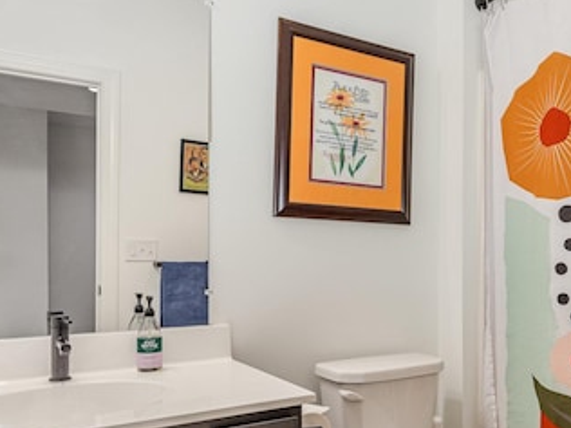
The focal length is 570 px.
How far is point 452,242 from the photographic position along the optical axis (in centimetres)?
210

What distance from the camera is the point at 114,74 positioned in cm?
170

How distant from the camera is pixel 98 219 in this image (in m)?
1.66

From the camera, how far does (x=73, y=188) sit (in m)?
1.63

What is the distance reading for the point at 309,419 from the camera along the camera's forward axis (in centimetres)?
140

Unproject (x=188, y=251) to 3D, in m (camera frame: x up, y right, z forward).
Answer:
(-0.12, -0.27, 1.73)

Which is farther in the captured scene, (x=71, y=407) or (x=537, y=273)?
(x=537, y=273)

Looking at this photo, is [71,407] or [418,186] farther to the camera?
[418,186]

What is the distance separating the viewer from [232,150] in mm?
1819

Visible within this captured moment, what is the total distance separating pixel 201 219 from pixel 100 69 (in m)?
0.48

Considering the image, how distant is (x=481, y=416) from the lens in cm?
201

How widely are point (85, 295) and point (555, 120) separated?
1.50m

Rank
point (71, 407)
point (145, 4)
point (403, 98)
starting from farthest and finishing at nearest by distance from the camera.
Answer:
point (403, 98) > point (145, 4) > point (71, 407)

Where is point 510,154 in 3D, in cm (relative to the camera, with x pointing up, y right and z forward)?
(21, 78, 191)

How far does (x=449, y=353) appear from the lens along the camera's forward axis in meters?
2.08

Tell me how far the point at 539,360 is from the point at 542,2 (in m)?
1.18

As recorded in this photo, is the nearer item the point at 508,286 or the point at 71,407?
the point at 71,407

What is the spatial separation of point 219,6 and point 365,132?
0.61 metres

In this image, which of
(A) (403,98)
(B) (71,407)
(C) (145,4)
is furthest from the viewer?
(A) (403,98)

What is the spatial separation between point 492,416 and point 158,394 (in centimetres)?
120

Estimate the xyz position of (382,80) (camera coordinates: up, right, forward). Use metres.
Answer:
(0.47, 0.35, 2.05)

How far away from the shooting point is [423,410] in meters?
1.81

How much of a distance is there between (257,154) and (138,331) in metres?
0.64
